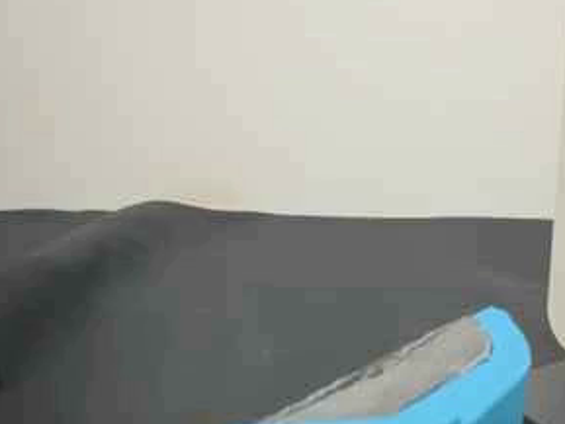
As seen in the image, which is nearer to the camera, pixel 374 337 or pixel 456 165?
pixel 374 337

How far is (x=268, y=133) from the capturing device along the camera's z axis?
1046 millimetres

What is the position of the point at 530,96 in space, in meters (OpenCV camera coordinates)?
(0.286, -0.134, 0.959)

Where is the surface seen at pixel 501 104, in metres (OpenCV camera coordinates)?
(0.255, -0.126, 0.970)

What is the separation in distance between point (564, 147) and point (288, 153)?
753mm

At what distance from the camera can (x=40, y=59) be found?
108.2 cm

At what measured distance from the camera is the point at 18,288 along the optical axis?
741 mm

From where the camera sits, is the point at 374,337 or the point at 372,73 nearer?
the point at 374,337

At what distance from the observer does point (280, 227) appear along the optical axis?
1001mm

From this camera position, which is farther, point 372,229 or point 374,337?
point 372,229

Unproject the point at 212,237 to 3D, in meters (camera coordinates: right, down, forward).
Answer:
(-0.078, 0.029, 0.978)

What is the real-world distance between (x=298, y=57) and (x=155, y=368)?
461 millimetres

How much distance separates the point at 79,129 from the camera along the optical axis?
1.102m

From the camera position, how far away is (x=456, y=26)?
3.133 ft

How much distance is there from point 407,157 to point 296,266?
0.227 metres

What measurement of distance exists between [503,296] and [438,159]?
269 millimetres

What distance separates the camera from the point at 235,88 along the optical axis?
3.405 ft

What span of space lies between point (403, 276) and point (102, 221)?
332mm

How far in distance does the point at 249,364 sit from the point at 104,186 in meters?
0.508

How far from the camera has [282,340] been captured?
71.6 centimetres

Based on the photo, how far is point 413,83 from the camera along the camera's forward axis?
0.986m
